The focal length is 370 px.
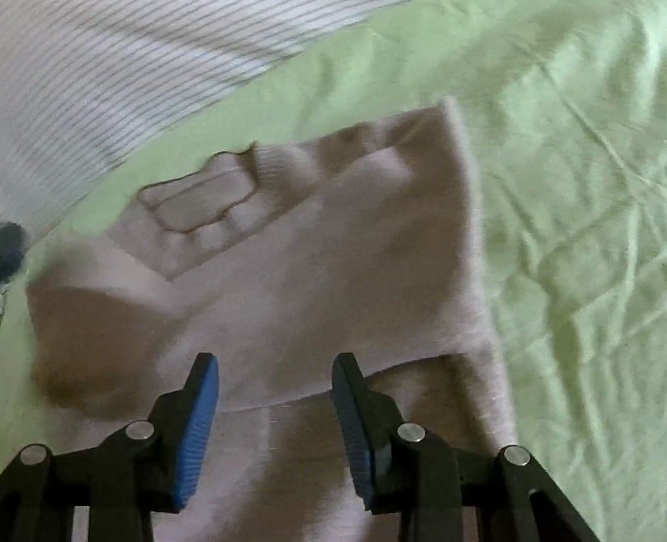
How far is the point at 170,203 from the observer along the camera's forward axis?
0.346 m

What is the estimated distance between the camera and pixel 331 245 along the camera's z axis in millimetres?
255

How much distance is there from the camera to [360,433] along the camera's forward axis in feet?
0.304

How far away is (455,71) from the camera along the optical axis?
27.3 cm

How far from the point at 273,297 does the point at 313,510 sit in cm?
14.9

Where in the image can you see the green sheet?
(603, 173)

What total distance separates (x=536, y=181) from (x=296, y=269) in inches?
7.05

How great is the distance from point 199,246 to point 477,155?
0.244m

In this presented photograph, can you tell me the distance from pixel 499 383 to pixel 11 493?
0.640 feet

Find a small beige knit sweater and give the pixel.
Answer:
[307, 268]

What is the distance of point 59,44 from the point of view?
23.7 centimetres

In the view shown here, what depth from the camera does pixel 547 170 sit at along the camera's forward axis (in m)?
0.209

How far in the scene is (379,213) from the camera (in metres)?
0.242

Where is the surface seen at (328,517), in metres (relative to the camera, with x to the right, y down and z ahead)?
(0.003, 0.142, 0.177)

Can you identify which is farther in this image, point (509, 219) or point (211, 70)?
point (211, 70)

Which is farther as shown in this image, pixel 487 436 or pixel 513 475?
pixel 487 436

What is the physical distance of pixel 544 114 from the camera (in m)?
0.223

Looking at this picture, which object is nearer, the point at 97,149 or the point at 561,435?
the point at 561,435

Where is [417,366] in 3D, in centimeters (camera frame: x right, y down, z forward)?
(4.7, 5.2, 19.5)
